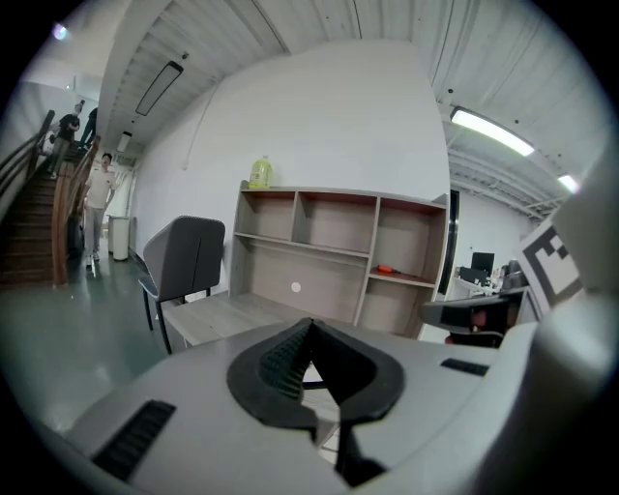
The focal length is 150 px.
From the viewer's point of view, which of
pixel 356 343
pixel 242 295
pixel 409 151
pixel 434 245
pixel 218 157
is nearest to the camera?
pixel 356 343

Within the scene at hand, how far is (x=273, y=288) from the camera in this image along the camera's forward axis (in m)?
0.749

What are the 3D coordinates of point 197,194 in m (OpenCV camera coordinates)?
(-0.895, -0.426, 0.975)

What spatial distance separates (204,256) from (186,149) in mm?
1388

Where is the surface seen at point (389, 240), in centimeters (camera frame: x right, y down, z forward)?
(33.9, -3.1, 57.1)

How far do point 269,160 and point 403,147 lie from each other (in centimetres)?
70.1

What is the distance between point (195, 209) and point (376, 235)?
1282 millimetres

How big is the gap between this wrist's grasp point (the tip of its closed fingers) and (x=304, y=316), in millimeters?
600

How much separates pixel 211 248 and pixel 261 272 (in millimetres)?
298

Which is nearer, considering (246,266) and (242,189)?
(242,189)

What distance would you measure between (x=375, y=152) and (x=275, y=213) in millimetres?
575

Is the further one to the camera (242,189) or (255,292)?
(255,292)

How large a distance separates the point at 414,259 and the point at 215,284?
1065 millimetres

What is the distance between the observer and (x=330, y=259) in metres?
0.641

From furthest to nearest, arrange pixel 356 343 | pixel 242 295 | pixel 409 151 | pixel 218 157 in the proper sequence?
pixel 218 157 → pixel 242 295 → pixel 409 151 → pixel 356 343

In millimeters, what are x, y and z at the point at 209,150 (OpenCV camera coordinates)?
(-825, -808, 940)

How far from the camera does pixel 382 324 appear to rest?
0.579 m

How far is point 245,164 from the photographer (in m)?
0.808

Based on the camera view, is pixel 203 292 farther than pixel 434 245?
Yes

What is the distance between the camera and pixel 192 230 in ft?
1.809

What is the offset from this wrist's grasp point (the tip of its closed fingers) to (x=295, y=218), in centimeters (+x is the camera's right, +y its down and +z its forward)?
(-6.2, -16.8, 46.7)

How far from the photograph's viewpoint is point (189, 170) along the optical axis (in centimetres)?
103.8

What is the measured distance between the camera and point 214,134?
93.1cm

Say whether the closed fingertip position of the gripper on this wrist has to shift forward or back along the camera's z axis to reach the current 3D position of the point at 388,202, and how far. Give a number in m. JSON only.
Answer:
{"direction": "forward", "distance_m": 0.384}

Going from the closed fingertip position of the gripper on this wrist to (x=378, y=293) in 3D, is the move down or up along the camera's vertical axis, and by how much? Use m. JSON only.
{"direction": "down", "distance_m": 0.147}

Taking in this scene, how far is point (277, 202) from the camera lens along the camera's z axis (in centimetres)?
73.2

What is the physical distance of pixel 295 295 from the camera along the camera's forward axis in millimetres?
710
